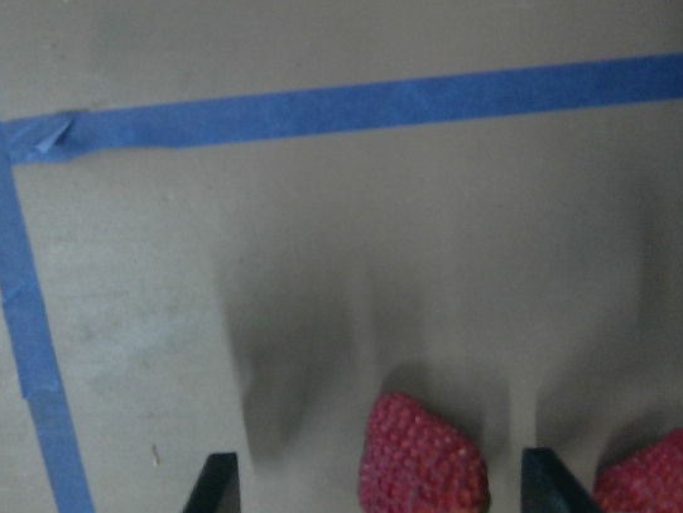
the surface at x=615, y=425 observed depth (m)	0.161
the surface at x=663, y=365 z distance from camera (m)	0.156
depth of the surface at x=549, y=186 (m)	0.141
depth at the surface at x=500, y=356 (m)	0.154
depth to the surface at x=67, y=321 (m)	0.147
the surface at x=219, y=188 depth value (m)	0.138
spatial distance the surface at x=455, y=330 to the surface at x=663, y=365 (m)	0.058
